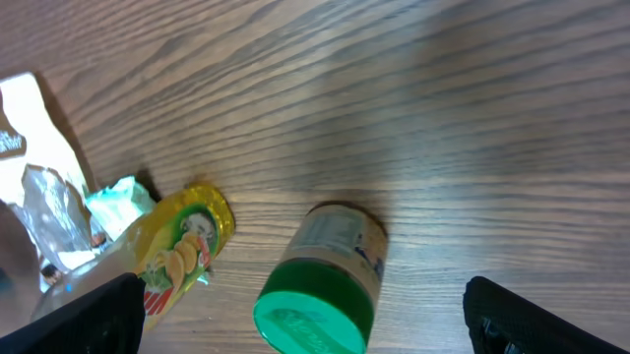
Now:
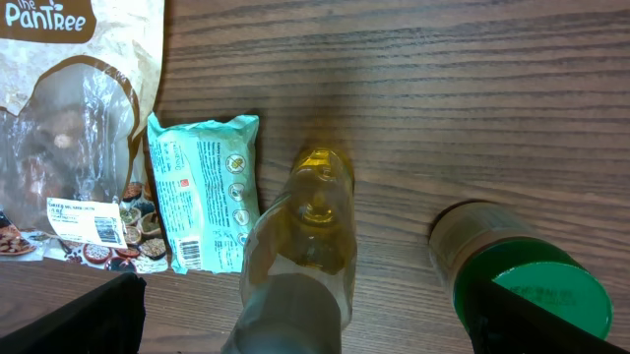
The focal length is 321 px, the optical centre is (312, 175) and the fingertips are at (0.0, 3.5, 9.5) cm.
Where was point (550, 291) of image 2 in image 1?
[303, 312]
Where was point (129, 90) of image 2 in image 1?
[62, 179]
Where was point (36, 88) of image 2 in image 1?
[24, 188]
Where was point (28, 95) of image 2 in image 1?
[22, 194]
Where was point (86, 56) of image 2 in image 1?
[28, 164]
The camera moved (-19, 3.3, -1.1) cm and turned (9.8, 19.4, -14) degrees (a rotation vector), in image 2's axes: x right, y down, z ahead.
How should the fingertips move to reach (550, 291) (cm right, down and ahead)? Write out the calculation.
Same point in image 1: (303, 312)
Lens distortion: small
Corrected for the turn = (303, 312) rotated by (-9.8, -19.4, 14) degrees = (134, 377)
Disparity in x = 134 - 550 = -416 px
Pixels from centre = 134 - 312 = -178 px
Depth = (focal length · move right - pixels from centre · move ahead) / disparity = (321 · (-19) - (-178) · (-1.1)) / (-416) = (-6099 - 195.8) / (-416) = -6294.8 / (-416) = 15.1 cm
Right of the camera ≈ 11.4 cm
Down from the camera ≈ 5.6 cm
Offset = (right, down, depth) - fingertips = (11.4, 5.6, 15.1) - (0.0, 3.5, 9.5) = (11.4, 2.1, 5.6) cm
Would the fingertips close on that exact spot? no
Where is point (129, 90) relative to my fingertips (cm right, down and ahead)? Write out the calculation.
Same point in image 1: (62, 179)
Lens distortion: small
Corrected for the turn = (62, 179) rotated by (-9.8, -19.4, 14) degrees = (-184, 143)
Disparity in x = -184 - 129 = -313 px
Pixels from centre = -184 - 312 = -496 px
Depth = (focal length · move right - pixels from centre · move ahead) / disparity = (321 · (-19) - (-496) · (-1.1)) / (-313) = (-6099 - 545.6) / (-313) = -6644.6 / (-313) = 21.2 cm
Right of the camera = (x - centre x) · depth / focal length = (129 - 312) · 21.2 / 321 = -12.1 cm
Down from the camera = (y - centre y) · depth / focal length = (90 - 175) · 21.2 / 321 = -5.6 cm
Offset = (right, down, depth) - fingertips = (-12.1, -5.6, 21.2) - (0.0, 3.5, 9.5) = (-12.1, -9.1, 11.7) cm
Would the fingertips close on that exact spot? no
